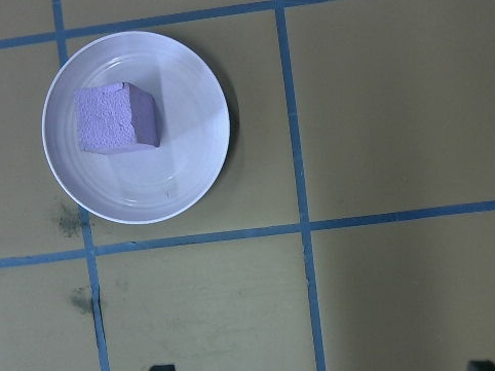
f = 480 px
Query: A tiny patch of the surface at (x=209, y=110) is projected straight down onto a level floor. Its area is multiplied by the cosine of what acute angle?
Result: 24°
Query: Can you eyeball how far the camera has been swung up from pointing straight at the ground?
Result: 8°
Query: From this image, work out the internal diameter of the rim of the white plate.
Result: 7.4 inches
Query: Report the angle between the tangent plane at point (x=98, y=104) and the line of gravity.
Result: 88°
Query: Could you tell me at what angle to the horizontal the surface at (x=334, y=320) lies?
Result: 0°
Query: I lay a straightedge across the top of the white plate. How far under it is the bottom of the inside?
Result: 0.9 inches
